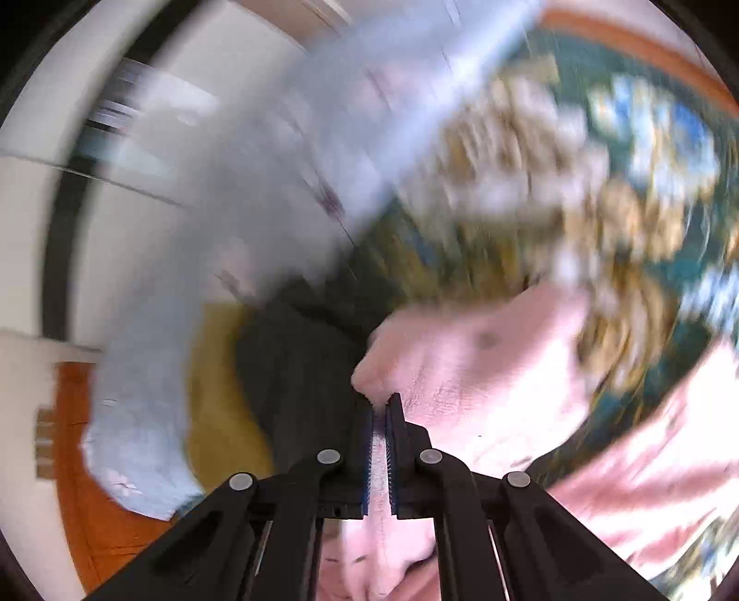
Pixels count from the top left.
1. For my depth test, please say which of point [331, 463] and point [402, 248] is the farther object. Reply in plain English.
Point [402, 248], I'd say.
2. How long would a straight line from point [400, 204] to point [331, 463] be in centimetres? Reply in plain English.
Best guess: 35.9 centimetres.
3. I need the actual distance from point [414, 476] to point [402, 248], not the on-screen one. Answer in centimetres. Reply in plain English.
roughly 31.5 centimetres
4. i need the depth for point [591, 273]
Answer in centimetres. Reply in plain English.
About 21.6 centimetres from the camera.
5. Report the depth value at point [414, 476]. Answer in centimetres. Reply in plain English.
Its depth is about 7.2 centimetres.
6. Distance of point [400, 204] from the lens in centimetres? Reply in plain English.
36.8 centimetres.
